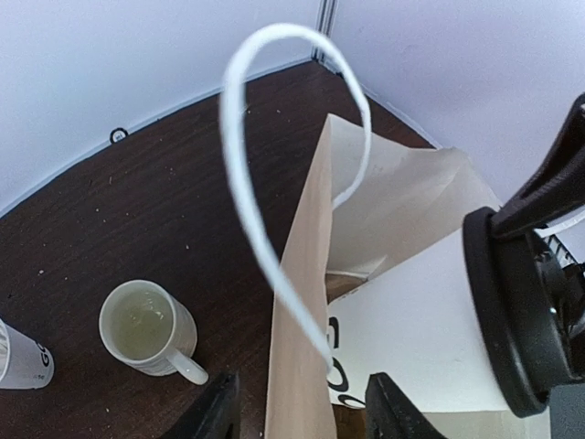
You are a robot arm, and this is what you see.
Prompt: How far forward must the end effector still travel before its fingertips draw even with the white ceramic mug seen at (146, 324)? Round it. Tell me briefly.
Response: 0.20 m.

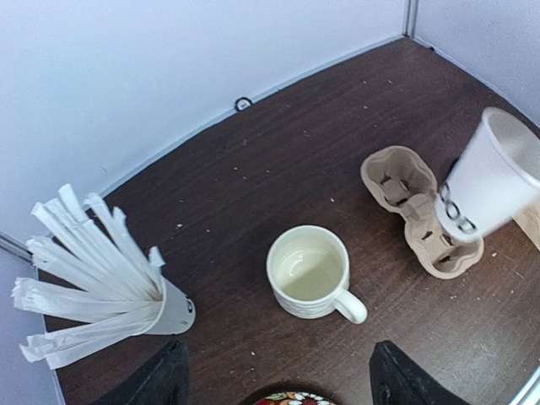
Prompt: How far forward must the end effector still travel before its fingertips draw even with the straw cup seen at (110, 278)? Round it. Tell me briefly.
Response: 0.16 m.

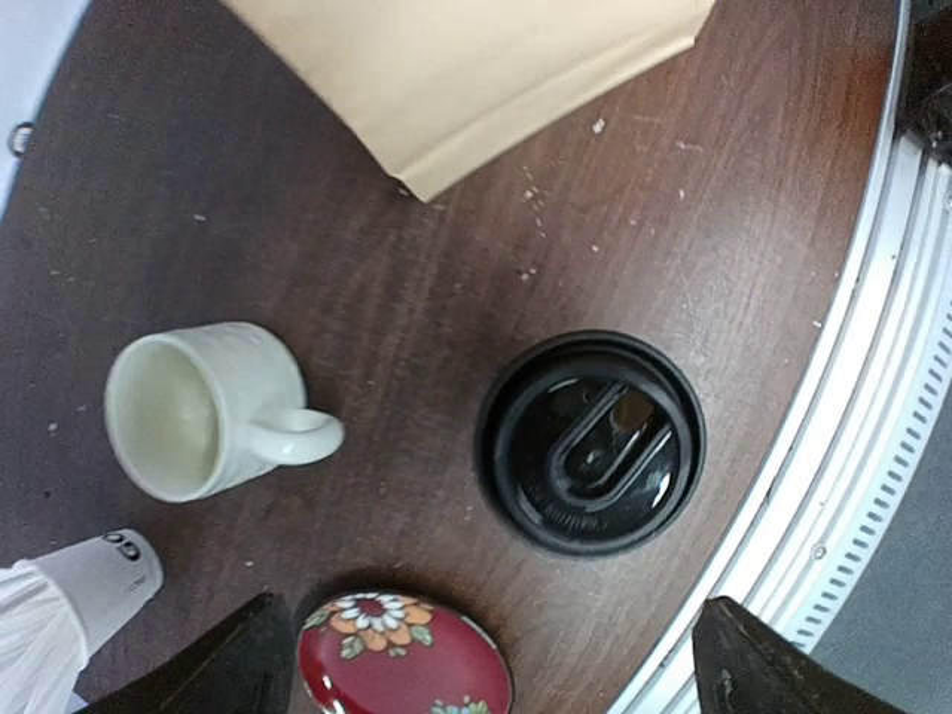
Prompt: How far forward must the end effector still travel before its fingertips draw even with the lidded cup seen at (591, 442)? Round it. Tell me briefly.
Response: 0.08 m.

